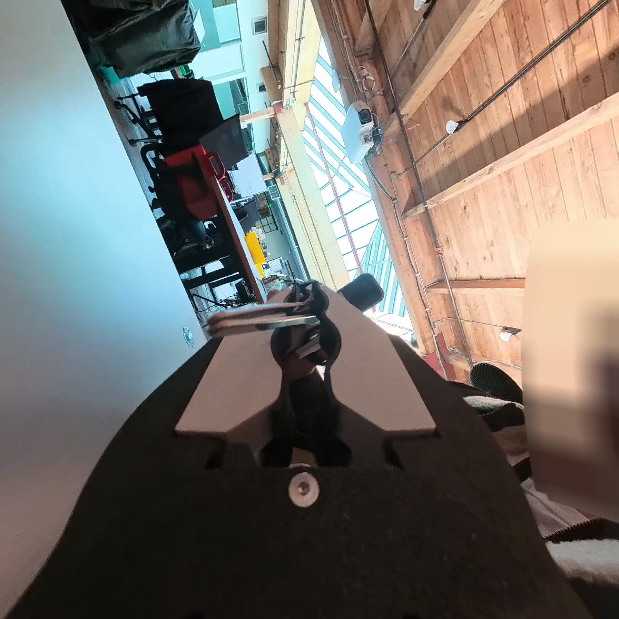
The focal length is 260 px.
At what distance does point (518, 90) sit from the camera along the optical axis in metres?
2.26

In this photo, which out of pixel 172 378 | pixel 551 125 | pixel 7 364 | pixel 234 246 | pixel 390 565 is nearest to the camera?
pixel 390 565

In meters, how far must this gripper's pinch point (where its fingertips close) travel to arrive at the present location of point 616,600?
0.29

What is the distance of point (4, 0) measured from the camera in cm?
26.3

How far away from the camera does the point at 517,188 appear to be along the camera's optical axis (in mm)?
2574

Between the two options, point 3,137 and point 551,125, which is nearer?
point 3,137

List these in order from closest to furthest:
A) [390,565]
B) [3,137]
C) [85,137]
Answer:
[390,565]
[3,137]
[85,137]

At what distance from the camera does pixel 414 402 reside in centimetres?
7.1

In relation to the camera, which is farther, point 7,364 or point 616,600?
point 616,600

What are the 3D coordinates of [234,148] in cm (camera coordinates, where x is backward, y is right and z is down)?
(-191.2, -55.0, -118.6)

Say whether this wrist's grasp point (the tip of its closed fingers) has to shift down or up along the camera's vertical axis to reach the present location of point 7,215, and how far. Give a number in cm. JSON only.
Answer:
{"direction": "up", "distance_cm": 5.0}

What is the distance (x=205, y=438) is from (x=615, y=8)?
10.231ft

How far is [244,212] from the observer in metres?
2.97

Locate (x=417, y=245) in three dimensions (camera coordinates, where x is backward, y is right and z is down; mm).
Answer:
(-4269, 1773, -1052)

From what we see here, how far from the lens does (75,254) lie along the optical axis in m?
0.23

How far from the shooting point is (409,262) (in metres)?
4.29

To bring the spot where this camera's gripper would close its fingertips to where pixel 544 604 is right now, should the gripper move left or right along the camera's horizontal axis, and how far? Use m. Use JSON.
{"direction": "right", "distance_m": 0.035}

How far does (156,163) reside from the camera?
156.2cm

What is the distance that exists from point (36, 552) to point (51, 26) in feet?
1.89

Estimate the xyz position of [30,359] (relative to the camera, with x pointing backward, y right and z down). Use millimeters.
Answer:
(-156, -168, 30)

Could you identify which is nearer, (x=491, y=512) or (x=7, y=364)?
(x=491, y=512)

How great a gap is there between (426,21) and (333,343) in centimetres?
441.0

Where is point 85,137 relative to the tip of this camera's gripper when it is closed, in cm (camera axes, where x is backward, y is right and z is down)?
(-17.0, -27.8, -19.9)

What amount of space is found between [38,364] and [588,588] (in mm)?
392

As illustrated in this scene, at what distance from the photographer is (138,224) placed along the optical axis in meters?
0.38

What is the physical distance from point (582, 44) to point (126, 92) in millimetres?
4371

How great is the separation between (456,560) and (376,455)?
0.02 meters
